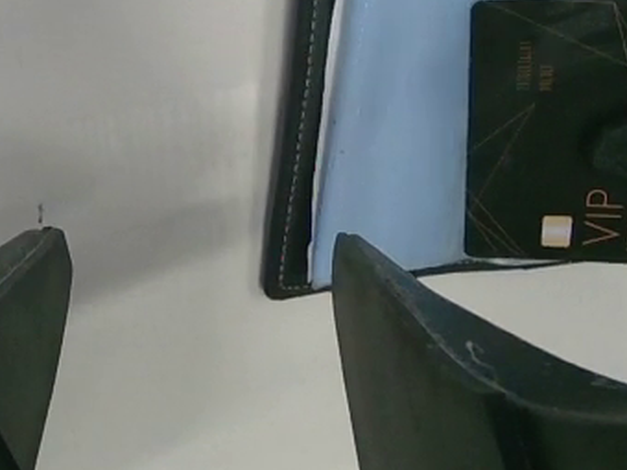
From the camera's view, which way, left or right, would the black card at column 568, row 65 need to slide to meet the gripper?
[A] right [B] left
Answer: B
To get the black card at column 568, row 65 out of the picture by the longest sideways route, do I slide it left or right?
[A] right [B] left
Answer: B
